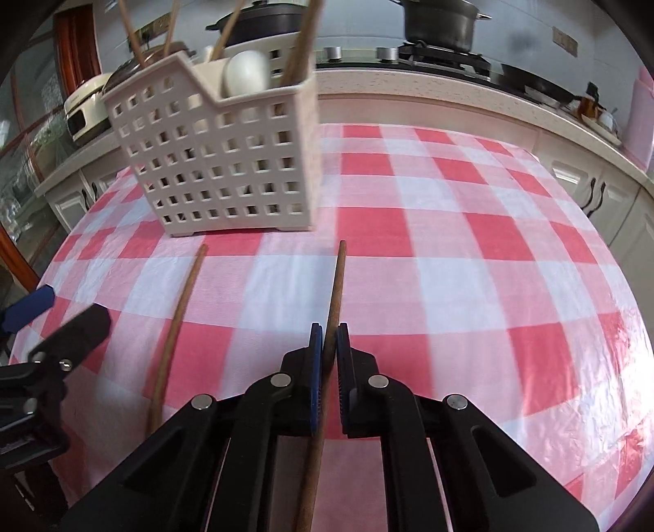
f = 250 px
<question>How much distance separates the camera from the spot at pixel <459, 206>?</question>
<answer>20.7 cm</answer>
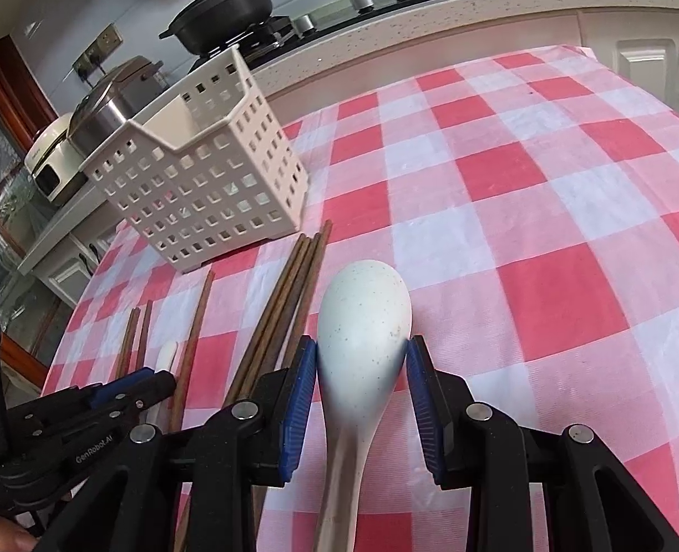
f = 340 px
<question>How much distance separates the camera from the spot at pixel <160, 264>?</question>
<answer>36.1 cm</answer>
